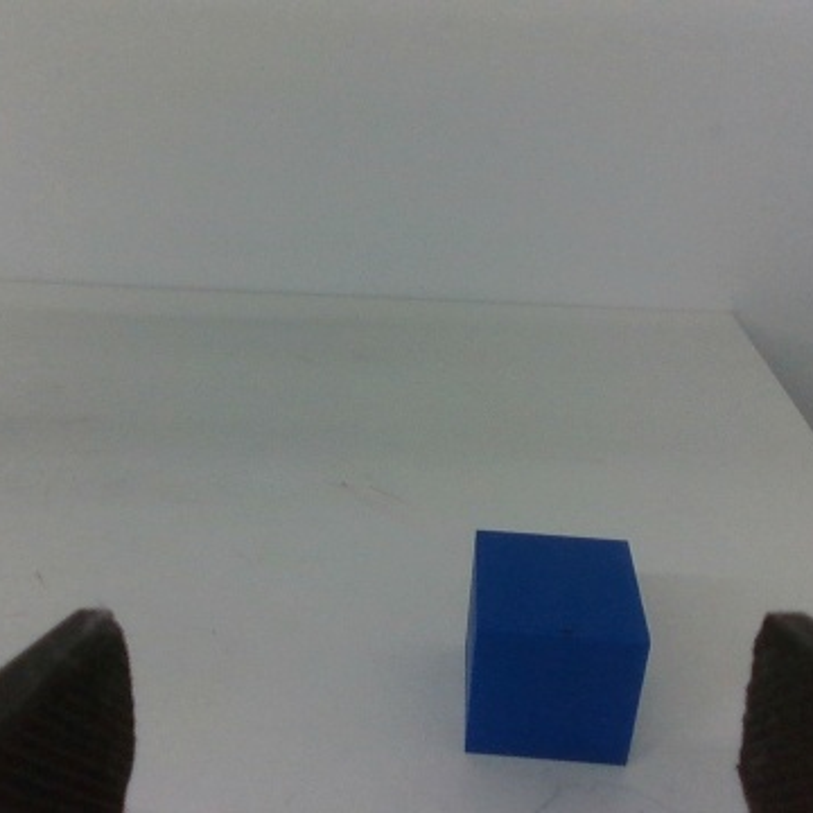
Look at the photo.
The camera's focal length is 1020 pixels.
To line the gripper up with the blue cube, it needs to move 0.041 m right.
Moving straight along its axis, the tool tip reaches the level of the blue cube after 0.146 m.
